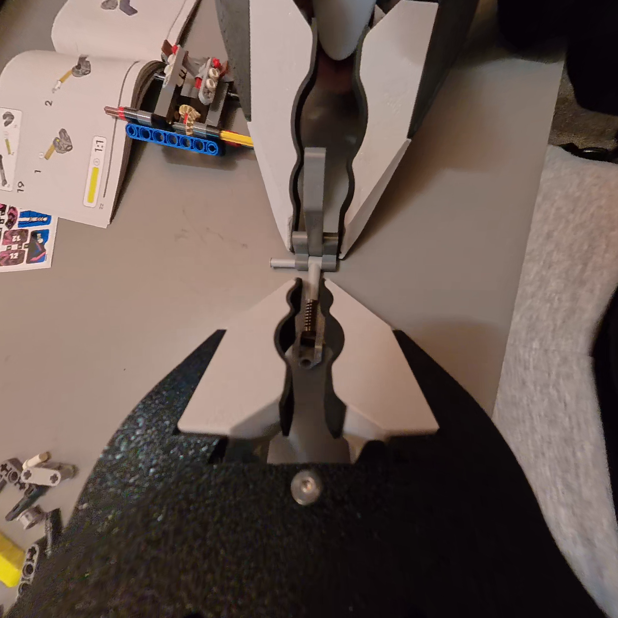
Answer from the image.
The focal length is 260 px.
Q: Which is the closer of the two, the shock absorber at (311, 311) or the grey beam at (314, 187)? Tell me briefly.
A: Should be the grey beam.
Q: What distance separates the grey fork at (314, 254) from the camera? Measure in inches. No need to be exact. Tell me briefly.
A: Approximately 6 inches.
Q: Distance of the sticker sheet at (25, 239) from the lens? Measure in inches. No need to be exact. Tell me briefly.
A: Depth: 7 inches.
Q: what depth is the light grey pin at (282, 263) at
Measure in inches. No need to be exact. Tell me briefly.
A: 6 inches.
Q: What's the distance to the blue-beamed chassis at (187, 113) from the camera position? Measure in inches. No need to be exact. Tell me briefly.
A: It's 7 inches away.
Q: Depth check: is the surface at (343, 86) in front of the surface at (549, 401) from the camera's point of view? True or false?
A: true
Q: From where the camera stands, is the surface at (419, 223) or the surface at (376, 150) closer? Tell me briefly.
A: It looks like the surface at (376, 150) is nearer.
